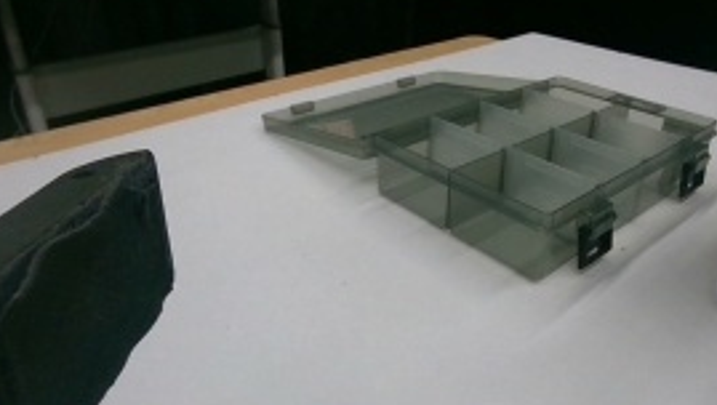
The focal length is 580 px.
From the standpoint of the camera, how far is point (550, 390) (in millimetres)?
226

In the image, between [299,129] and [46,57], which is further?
[46,57]

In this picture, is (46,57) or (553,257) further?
(46,57)

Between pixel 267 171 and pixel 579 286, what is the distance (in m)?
0.224

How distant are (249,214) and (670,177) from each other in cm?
26.3

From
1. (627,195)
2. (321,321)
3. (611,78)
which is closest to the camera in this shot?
(321,321)

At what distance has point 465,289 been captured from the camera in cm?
28.6

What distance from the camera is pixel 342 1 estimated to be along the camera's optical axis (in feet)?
6.025

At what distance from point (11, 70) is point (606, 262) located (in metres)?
1.581

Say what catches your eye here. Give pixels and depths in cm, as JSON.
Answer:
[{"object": "box", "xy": [537, 177], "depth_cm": 32.2}]

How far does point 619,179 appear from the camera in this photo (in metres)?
0.297

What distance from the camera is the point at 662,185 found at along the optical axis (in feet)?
1.135

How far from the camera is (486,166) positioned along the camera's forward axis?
0.326 meters

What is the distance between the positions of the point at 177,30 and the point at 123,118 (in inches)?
51.88

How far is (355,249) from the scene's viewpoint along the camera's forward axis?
1.053 feet

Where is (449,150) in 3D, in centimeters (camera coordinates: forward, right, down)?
(37.3, 6.0, -3.4)

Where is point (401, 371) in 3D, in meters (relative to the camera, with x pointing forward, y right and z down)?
(0.238, 0.018, 0.070)

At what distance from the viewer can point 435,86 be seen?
554 millimetres
